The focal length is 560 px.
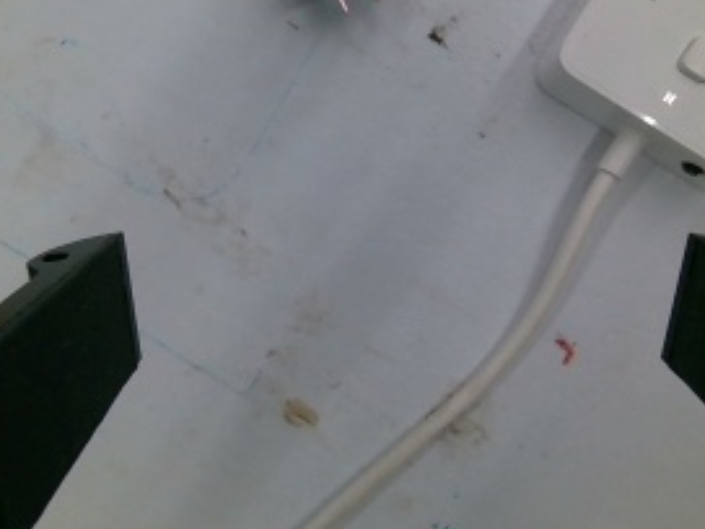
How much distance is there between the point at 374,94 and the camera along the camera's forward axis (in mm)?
223

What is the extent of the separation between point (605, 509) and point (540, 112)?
16.5 cm

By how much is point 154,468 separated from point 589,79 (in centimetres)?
23.2

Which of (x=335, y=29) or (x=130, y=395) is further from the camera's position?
(x=130, y=395)

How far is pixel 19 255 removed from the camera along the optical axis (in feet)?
0.79

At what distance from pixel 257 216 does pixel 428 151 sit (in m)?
0.07

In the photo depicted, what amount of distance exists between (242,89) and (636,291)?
7.02 inches

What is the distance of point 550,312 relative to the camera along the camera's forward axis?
22.7 cm

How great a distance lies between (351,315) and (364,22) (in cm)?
11.8

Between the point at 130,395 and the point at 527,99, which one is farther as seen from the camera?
the point at 130,395

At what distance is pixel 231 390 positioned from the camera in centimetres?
24.0

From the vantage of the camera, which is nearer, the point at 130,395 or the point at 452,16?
the point at 452,16

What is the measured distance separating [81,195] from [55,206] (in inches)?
0.49

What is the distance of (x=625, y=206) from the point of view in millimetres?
222

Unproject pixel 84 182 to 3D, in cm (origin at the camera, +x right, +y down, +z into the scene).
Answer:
(-11.3, -3.5, 23.5)

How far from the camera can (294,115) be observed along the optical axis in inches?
8.91

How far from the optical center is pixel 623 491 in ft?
0.77

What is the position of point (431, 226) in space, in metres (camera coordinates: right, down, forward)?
(0.032, -0.015, 0.227)

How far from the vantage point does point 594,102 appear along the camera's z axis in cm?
19.9

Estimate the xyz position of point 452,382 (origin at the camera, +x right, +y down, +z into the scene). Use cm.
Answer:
(4.1, 4.8, 23.3)

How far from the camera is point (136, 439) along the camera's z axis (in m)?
0.24
